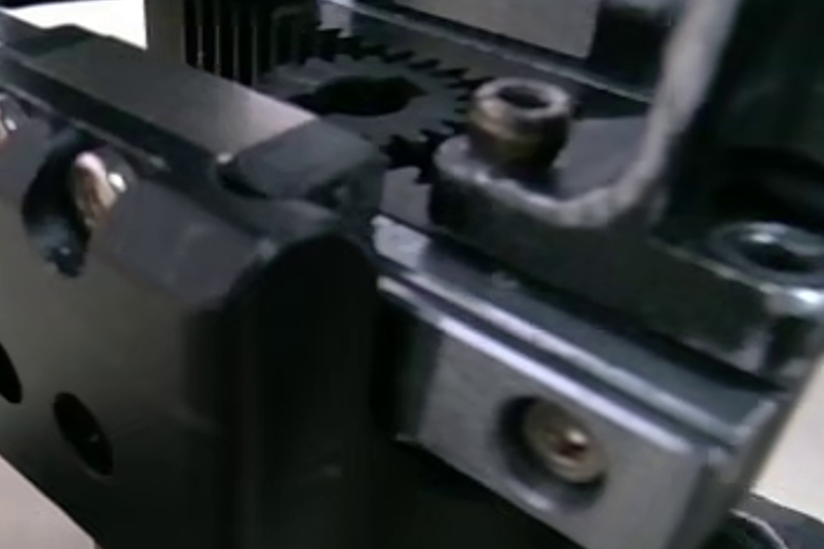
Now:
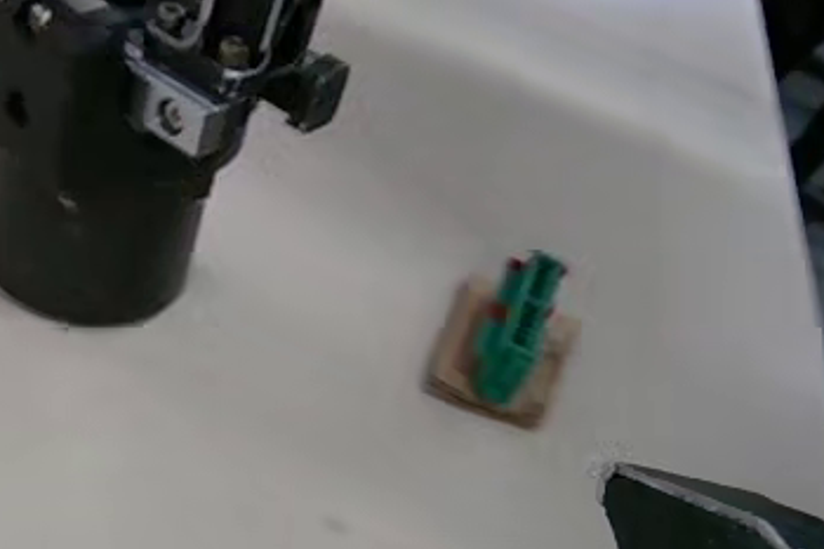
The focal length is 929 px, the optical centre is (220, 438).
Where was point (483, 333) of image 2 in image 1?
out of view
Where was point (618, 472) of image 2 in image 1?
on the gripper
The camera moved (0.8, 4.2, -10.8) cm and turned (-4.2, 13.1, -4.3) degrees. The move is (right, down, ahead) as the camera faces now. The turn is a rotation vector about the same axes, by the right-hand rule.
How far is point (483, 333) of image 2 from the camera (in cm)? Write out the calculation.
In image 1: out of view, so can't triangulate
Depth by eye ≈ 21.8 cm
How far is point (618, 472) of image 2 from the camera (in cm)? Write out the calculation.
In image 1: it moves with the camera, so can't triangulate
Depth by eye ≈ 9.9 cm
